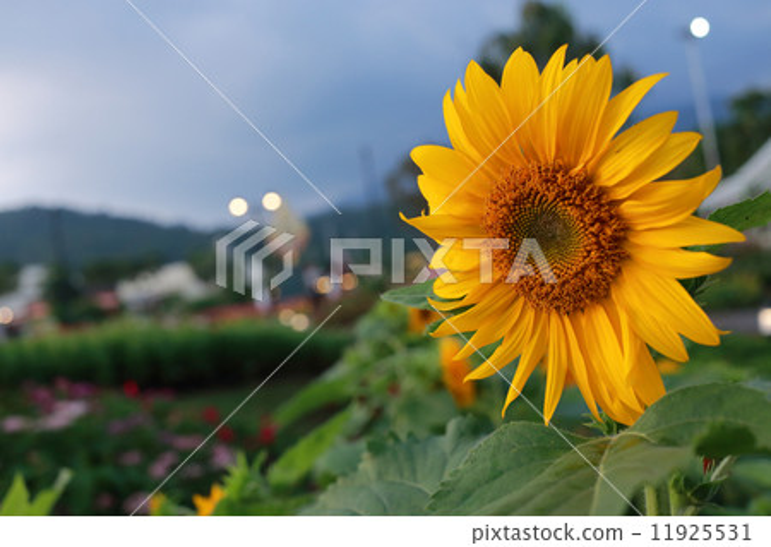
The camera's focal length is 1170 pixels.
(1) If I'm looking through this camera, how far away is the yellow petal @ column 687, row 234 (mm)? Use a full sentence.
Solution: From the viewpoint of this photo, the yellow petal @ column 687, row 234 is 512 mm away.
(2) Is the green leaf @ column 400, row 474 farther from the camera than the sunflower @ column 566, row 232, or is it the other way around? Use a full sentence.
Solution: As for the green leaf @ column 400, row 474 and the sunflower @ column 566, row 232, the farther away is the green leaf.
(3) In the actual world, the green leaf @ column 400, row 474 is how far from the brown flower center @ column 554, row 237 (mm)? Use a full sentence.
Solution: The distance of the green leaf @ column 400, row 474 from the brown flower center @ column 554, row 237 is about 210 mm.
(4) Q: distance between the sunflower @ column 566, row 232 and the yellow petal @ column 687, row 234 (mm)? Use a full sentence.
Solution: A string stretched from the sunflower @ column 566, row 232 to the yellow petal @ column 687, row 234 would measure 65 mm.
